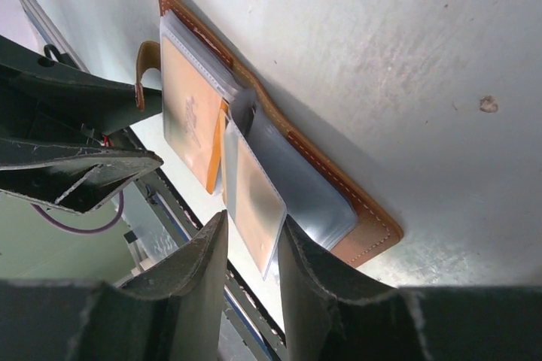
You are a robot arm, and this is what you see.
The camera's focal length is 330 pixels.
Prompt: For the next grasp on the wallet at (376, 235), shift left or shift right?
Response: Right.

